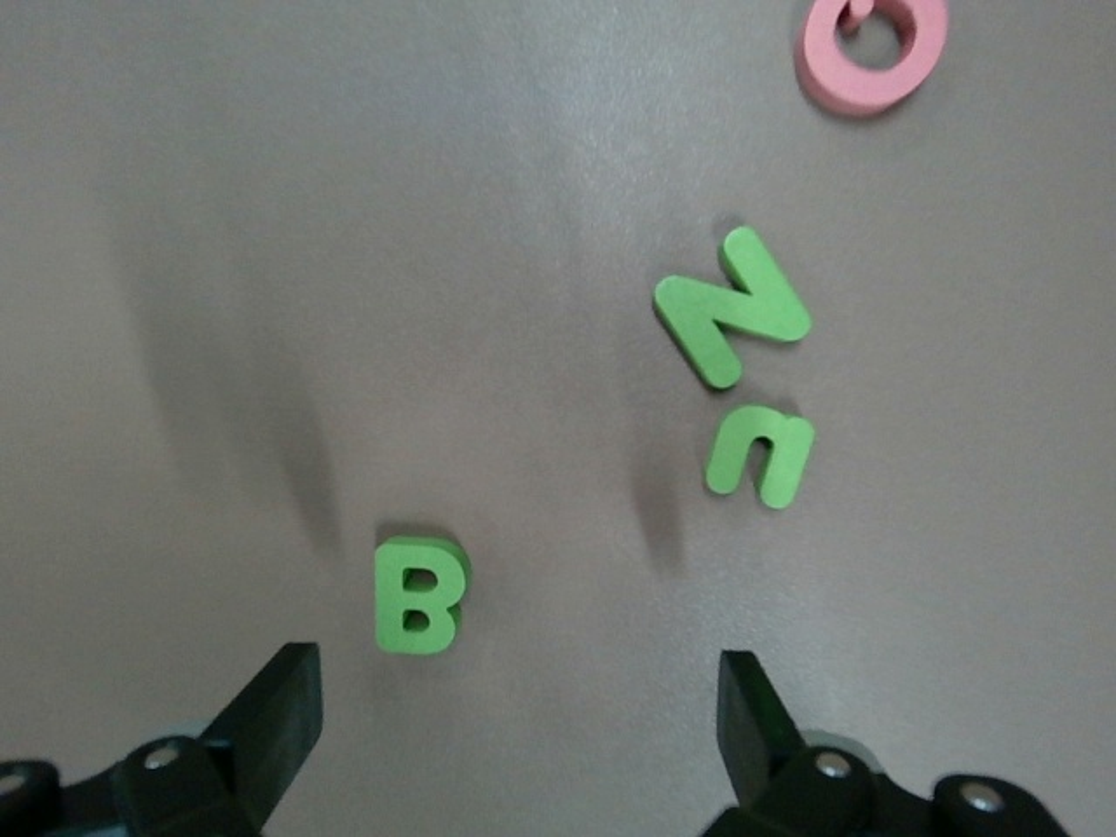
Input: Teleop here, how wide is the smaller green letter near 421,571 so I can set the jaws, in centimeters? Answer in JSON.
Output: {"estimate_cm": 2.4}
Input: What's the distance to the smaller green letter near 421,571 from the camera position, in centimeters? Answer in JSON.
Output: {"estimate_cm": 19.0}
